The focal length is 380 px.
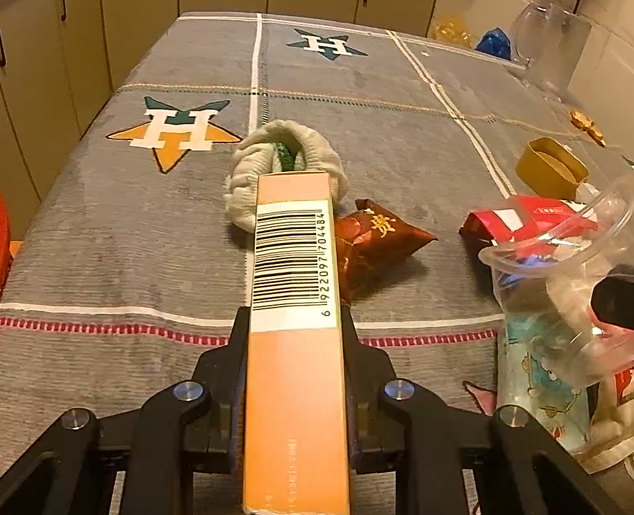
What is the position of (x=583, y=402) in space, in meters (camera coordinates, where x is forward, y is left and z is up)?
(0.149, -0.138, -0.078)

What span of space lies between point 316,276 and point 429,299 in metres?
0.121

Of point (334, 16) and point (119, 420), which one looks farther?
point (334, 16)

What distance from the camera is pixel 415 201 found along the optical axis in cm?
25.6

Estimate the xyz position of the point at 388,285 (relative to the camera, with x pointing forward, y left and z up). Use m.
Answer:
(0.205, -0.039, -0.016)

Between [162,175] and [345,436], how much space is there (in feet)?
0.679

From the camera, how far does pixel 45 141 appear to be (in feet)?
3.192

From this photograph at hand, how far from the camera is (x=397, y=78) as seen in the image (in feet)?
1.302

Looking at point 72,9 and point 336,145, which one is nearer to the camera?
point 336,145

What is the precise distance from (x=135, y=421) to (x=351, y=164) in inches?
9.18

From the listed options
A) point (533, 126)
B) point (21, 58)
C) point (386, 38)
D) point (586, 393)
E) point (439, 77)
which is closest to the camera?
point (586, 393)

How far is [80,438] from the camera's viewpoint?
6.1 centimetres

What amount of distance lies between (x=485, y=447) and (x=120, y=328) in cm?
15.6

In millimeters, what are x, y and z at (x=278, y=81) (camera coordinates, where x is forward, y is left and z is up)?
(342, 37, 173)

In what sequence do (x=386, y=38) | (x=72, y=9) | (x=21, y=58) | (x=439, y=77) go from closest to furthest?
1. (x=439, y=77)
2. (x=386, y=38)
3. (x=21, y=58)
4. (x=72, y=9)

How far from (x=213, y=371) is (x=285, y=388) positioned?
0.74 inches

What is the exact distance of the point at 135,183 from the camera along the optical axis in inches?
8.60

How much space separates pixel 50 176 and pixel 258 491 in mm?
1372

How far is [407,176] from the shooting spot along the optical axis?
0.274m

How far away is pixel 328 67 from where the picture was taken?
0.383 m

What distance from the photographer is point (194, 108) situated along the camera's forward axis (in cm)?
28.8

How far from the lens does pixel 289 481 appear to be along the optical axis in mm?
74
